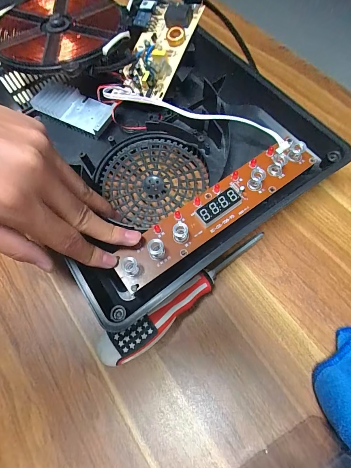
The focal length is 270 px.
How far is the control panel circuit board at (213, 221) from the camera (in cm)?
23.2
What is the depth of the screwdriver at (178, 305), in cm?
23.9
